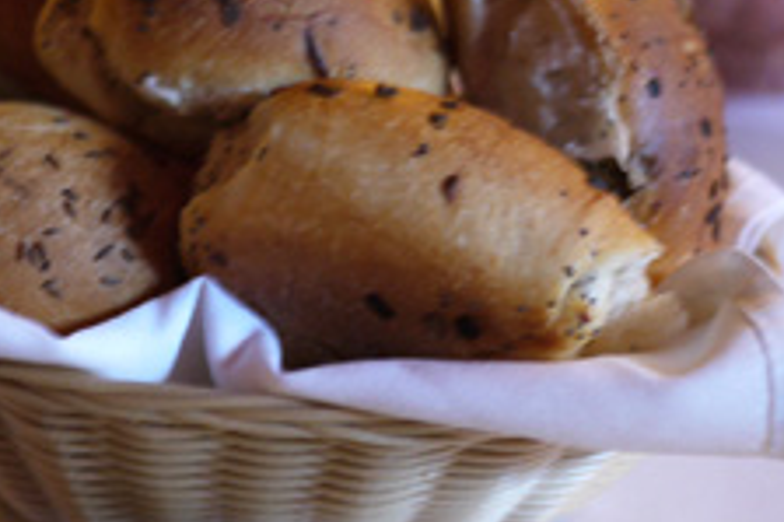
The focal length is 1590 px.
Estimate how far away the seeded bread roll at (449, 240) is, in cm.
57.5
